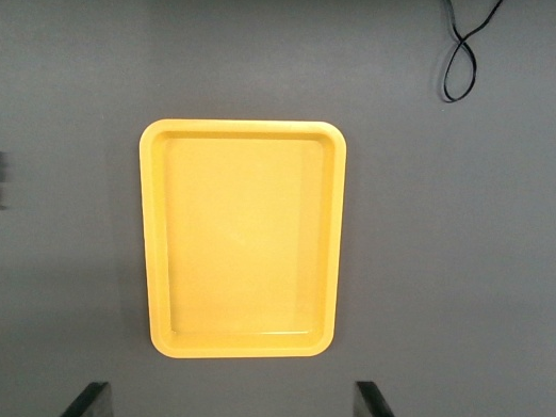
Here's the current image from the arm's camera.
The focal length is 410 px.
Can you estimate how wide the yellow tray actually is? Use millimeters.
266 mm
